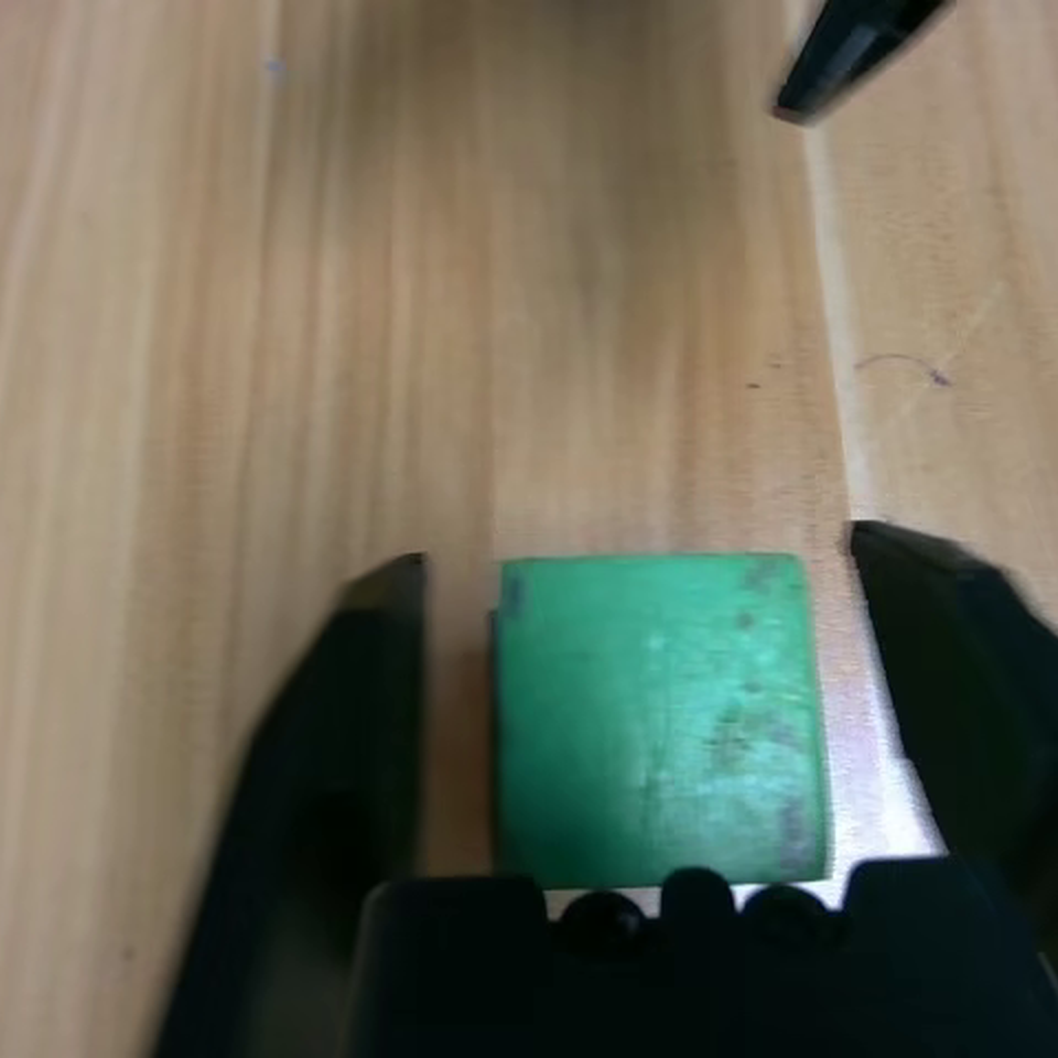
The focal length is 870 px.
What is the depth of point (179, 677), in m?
0.189
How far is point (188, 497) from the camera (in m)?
0.200
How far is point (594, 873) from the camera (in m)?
0.112
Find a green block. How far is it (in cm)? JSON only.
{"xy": [657, 677], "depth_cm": 11.8}
